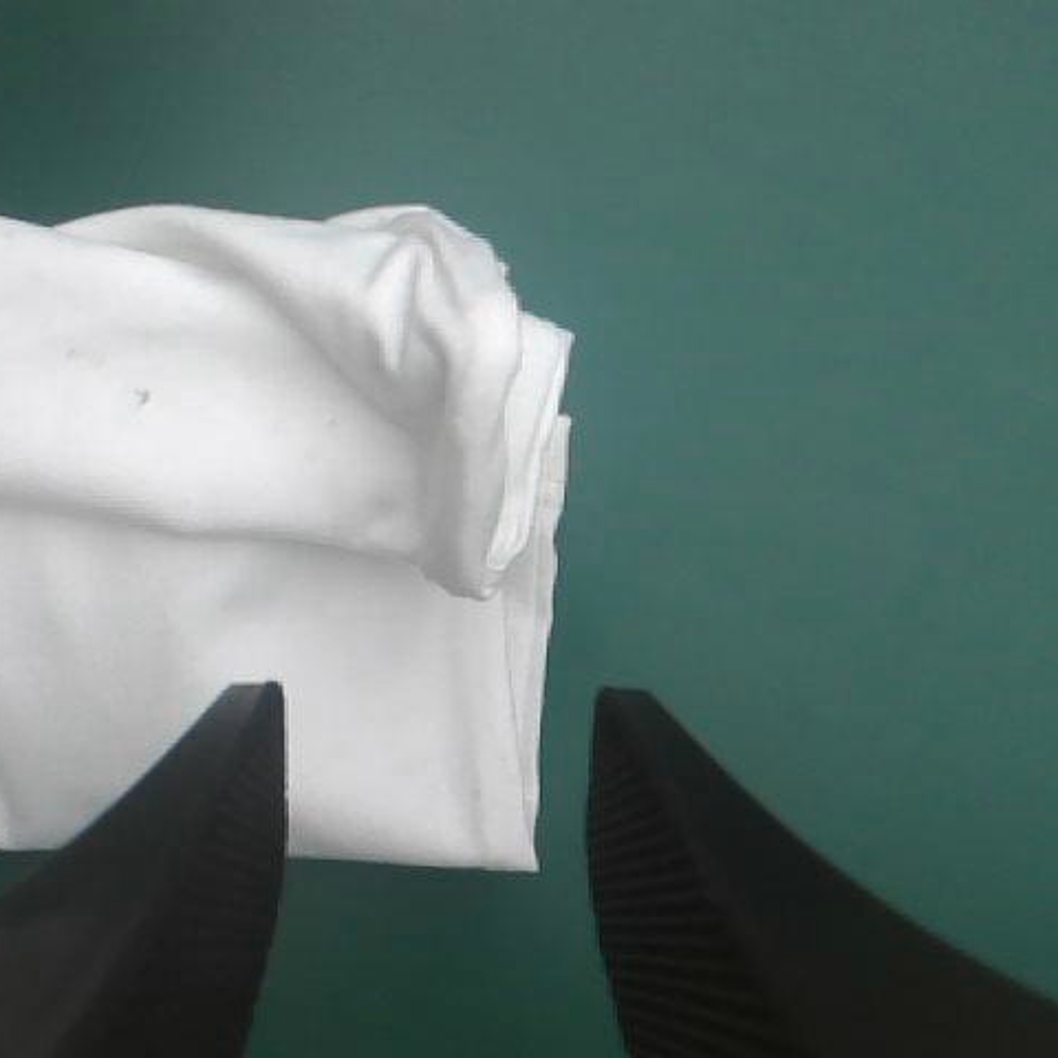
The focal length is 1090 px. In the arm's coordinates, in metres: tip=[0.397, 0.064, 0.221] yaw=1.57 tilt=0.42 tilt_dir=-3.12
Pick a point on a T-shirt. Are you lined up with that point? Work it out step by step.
T-shirt: pixel (56, 554)
Spot straight below the gripper: (434, 649)
Gap right in the image ~ -0.080 m
Gap up in the image ~ 0.020 m
Image right, in the arm's axes = (cos(yaw), sin(yaw)) = (cos(1.57), sin(1.57)) = (0.001, 1.000)
Image up, in the arm's axes = (-sin(yaw), cos(yaw)) = (-1.000, 0.001)
Move = gap right * image right + gap up * image up = -0.080 * (0.001, 1.000) + 0.020 * (-1.000, 0.001) = (-0.020, -0.080) m
Target = tip + move = (0.397, 0.064) + (-0.020, -0.080) = (0.377, -0.016) m
Distance to move = sqrt((-0.020)**2 + (-0.080)**2) = 0.082 m
Lined up (within 0.02 m)? 0.082 >= 0.02, so no
